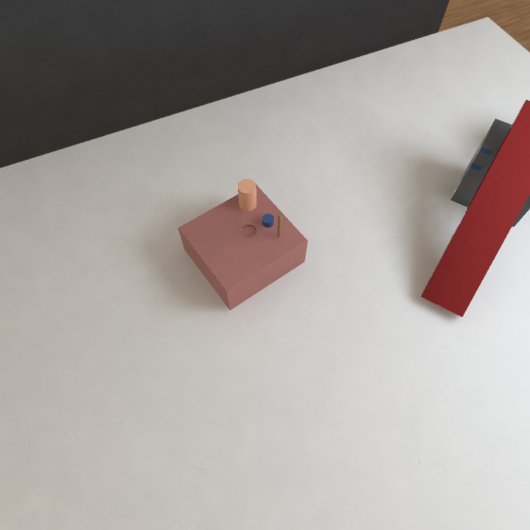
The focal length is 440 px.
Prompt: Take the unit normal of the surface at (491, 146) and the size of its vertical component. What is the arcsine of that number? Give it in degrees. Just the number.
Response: 90

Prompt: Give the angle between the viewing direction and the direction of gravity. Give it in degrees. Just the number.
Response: 29

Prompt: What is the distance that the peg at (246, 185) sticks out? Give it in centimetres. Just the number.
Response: 3.6

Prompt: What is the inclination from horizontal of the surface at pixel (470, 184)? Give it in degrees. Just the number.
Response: 90

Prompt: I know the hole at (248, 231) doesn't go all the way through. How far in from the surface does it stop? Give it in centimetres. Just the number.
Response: 0.4

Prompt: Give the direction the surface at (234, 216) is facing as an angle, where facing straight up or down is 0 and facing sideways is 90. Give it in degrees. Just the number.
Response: 0

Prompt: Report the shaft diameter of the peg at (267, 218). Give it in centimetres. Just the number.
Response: 1.5

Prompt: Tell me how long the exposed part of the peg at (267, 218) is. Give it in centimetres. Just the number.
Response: 0.9

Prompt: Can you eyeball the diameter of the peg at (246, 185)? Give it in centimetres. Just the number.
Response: 2.2

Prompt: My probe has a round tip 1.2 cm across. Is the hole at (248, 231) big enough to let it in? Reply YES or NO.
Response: YES

